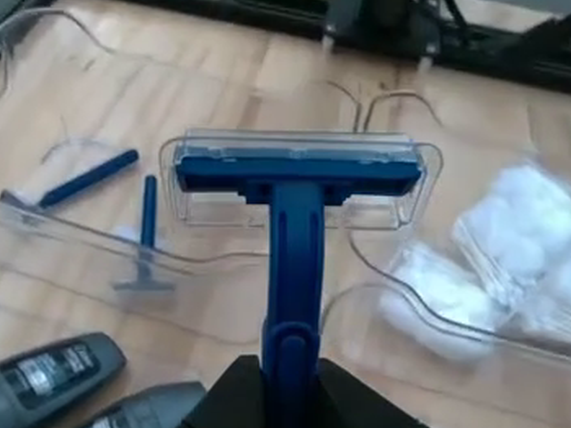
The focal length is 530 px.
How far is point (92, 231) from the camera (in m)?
0.40
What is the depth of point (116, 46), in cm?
54.5
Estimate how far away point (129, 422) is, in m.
0.27
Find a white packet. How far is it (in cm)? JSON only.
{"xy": [535, 216], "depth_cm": 33.8}
